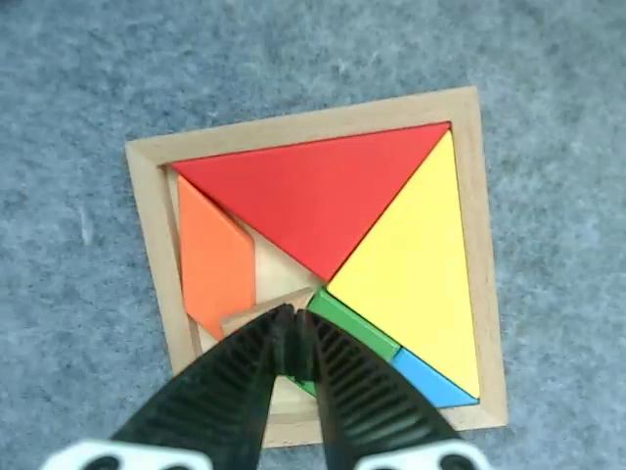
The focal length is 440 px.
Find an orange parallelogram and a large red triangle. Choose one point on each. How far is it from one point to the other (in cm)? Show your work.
Orange parallelogram: pixel (216, 265), depth: about 15.9 cm
Large red triangle: pixel (313, 191), depth: about 15.2 cm
Gap in the image plane: about 4.4 cm
Depth gap = 15.9 - 15.2 = 0.7 cm
Straight-line distance = sqrt(gap in the image plane^2 + depth gap^2) = sqrt(4.4^2 + 0.7^2) = 4.5 cm
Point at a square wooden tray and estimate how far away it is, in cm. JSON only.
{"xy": [148, 246], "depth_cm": 16.3}
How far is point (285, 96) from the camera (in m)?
0.157
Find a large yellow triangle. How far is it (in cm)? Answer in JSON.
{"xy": [421, 265], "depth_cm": 15.4}
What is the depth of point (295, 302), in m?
0.159
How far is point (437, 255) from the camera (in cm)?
15.3
